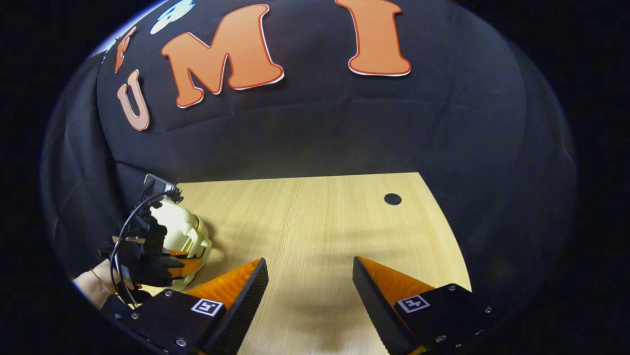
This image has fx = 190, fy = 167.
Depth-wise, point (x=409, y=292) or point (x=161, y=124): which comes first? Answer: Point (x=409, y=292).
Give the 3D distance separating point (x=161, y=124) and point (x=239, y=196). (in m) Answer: 0.443 metres.
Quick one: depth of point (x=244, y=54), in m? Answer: 0.321 metres.
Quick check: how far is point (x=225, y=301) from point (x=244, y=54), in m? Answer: 0.506 metres.
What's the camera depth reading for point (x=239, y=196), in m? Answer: 0.597 metres.
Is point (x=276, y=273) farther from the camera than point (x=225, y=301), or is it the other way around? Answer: Point (x=276, y=273).
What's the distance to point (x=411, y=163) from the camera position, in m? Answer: 0.552 metres.
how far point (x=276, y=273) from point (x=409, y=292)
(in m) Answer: 0.342 metres.
